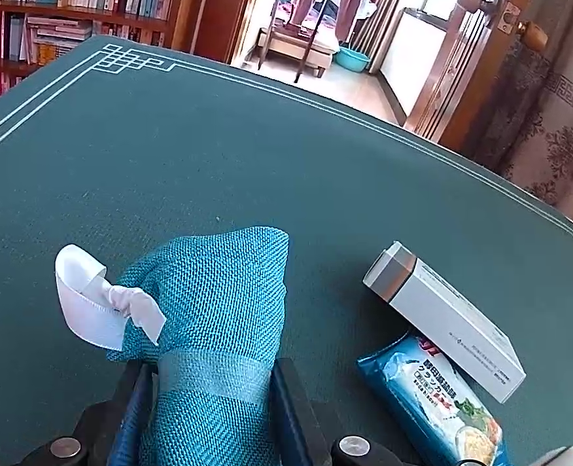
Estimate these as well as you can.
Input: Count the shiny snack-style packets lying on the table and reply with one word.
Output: One
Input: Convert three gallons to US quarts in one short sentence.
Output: Three gallons equal 12 US quarts.
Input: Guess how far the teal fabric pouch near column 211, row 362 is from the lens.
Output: Depth: 98 mm.
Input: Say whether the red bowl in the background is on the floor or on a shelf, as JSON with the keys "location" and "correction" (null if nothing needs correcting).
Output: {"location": "floor", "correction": "The bowl is teal, not red."}
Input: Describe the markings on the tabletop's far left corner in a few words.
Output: White crisscrossing grid lines
